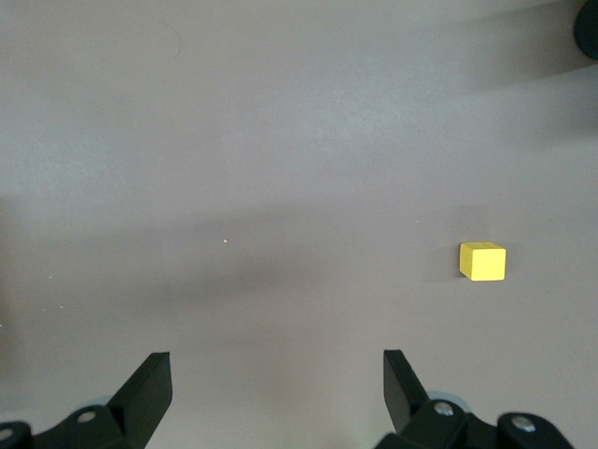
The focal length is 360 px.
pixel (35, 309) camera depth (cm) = 62.9
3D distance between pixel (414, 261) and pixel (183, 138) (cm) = 41.9
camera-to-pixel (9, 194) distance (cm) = 59.1
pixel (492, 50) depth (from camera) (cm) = 52.8
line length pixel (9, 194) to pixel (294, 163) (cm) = 47.4
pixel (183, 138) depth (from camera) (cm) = 56.7
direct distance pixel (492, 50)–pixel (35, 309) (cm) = 85.7
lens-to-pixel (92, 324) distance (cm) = 63.1
